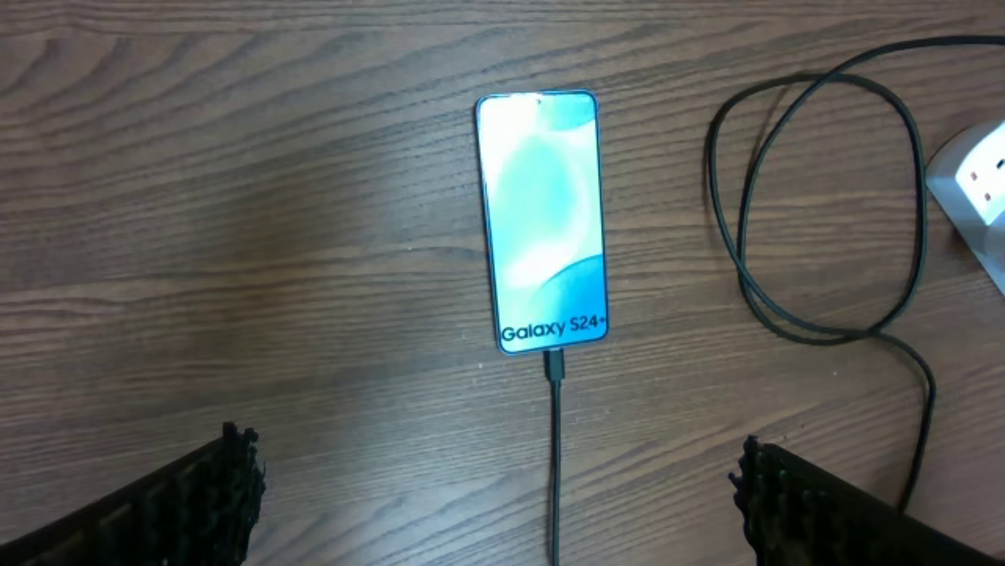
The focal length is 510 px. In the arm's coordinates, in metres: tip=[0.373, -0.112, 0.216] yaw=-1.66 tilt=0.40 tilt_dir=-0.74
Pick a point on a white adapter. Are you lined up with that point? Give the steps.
White adapter: pixel (964, 178)
Spot straight below the gripper: (410, 288)
Error right in the image ~ 0.396 m
Error up in the image ~ 0.075 m
Image right, in the arm's axes = (cos(yaw), sin(yaw)) = (cos(-1.66), sin(-1.66)) = (-0.089, -0.996)
Image up, in the arm's axes = (-sin(yaw), cos(yaw)) = (0.996, -0.089)
Move = error right * image right + error up * image up = 0.396 * (-0.089, -0.996) + 0.075 * (0.996, -0.089) = (0.039, -0.401) m
Goal = tip + move = (0.373, -0.112) + (0.039, -0.401) = (0.412, -0.513) m
Length of the move = sqrt(0.039**2 + (-0.401)**2) = 0.403 m
Lined up (within 0.02 m)? 0.403 >= 0.02, so no
